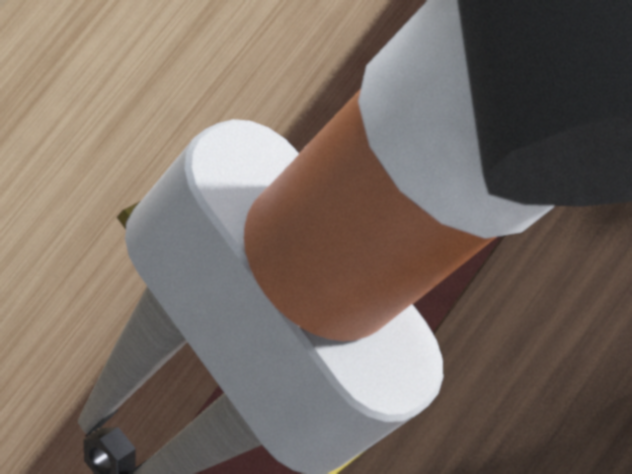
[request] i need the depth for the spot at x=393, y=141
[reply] 35.3 centimetres
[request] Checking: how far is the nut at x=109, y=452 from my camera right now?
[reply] 53.9 centimetres
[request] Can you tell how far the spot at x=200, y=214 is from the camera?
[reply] 42.2 centimetres
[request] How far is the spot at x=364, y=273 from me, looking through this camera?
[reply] 38.6 centimetres
